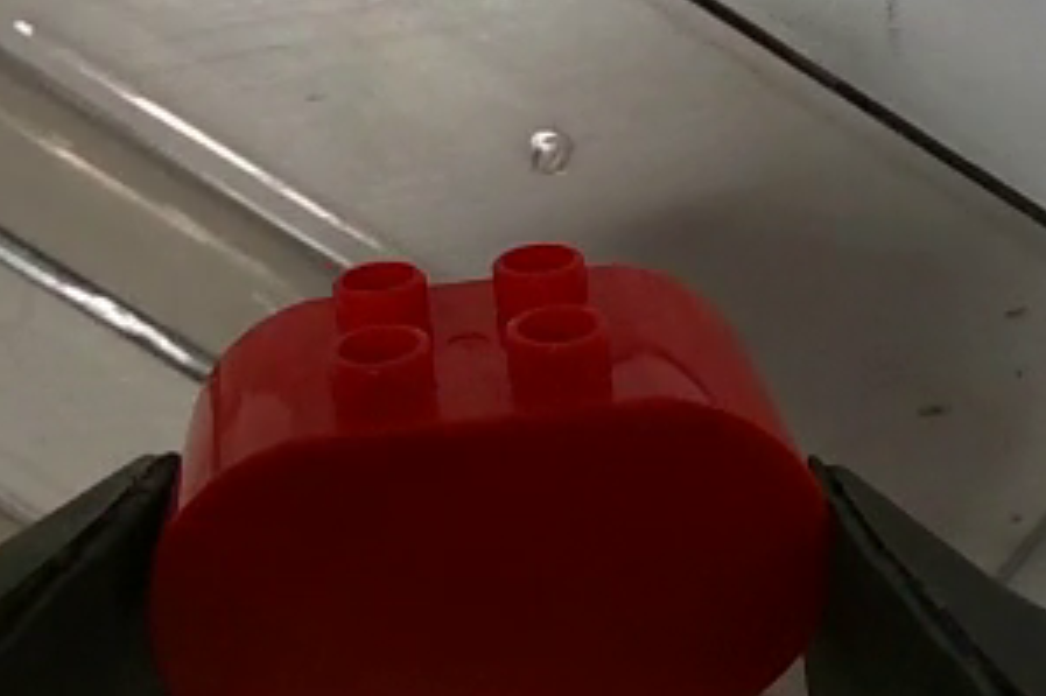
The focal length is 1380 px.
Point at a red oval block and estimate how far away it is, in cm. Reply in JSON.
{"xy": [498, 519], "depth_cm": 12.1}
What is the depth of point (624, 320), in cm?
13.5
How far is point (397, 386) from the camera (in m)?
0.12
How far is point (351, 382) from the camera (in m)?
0.12
